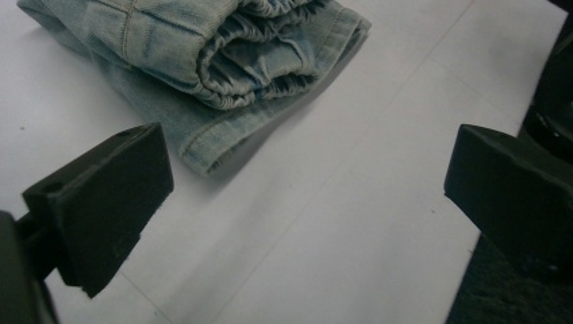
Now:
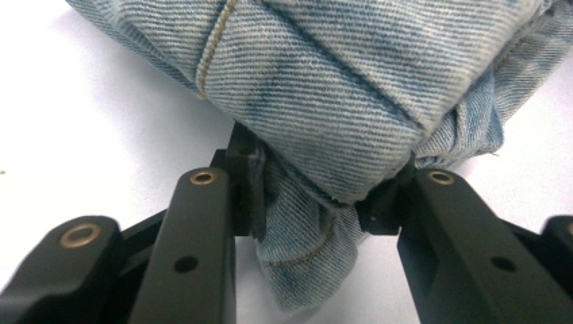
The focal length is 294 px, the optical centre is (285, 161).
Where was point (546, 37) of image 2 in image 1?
[333, 34]
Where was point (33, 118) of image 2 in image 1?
[41, 97]
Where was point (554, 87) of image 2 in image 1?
[360, 65]
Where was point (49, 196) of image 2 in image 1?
[59, 137]
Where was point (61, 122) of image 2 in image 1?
[60, 98]
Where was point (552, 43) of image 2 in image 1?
[336, 37]
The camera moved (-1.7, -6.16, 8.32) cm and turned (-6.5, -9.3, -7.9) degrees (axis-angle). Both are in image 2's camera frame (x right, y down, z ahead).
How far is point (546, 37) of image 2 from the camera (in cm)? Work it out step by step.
In image 1: (333, 34)
Lens distortion: small
Corrected for the turn = (333, 34) rotated by (6.5, 9.3, 7.9) degrees = (410, -3)
Shift in x = 410 - 546 = -136 px
Pixels from centre = 410 - 285 = 125 px
Depth = (focal length * move right - pixels from centre * move ahead) / shift = (294 * (-1.7) - 125 * 8.32) / (-136) = (-499.8 - 1040) / (-136) = -1539.8 / (-136) = 11.3 cm
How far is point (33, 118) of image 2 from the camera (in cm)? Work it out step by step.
In image 1: (41, 97)
Lens distortion: small
Corrected for the turn = (41, 97) rotated by (6.5, 9.3, 7.9) degrees = (118, 42)
Shift in x = 118 - 33 = 85 px
Pixels from centre = 118 - 285 = -167 px
Depth = (focal length * move right - pixels from centre * move ahead) / shift = (294 * (-1.7) - (-167) * 8.32) / 85 = (-499.8 - (-1389.44)) / 85 = 889.64 / 85 = 10.5 cm
